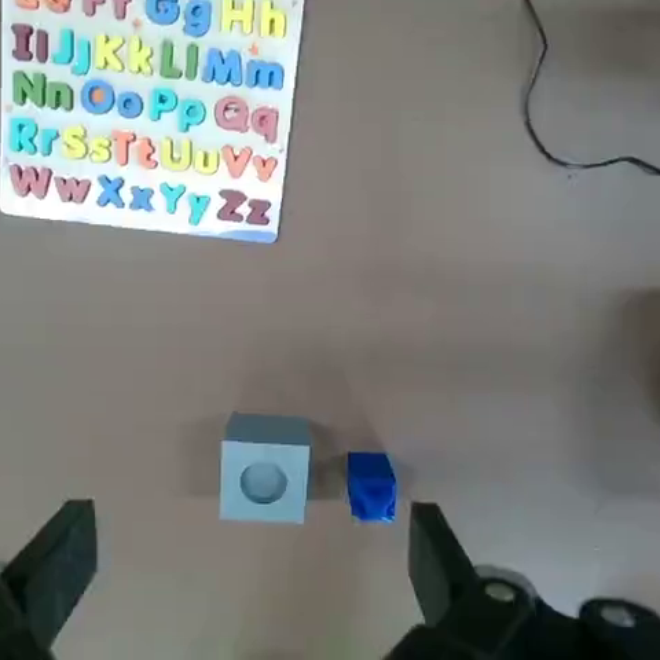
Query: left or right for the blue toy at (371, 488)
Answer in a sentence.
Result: To line up with the blue toy at (371, 488), the gripper must shift right.
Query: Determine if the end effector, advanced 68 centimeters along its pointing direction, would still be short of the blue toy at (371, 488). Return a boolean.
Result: false
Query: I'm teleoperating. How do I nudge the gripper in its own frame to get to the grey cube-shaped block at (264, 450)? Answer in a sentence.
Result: Move 1.9 centimeters to the left, 11.5 centimeters down and 38.3 centimeters forward.
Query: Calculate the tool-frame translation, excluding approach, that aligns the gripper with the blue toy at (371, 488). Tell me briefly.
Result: You'd move 9.4 centimeters to the right and 16.0 centimeters down.
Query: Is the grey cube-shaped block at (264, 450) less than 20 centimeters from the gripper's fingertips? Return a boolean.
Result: false
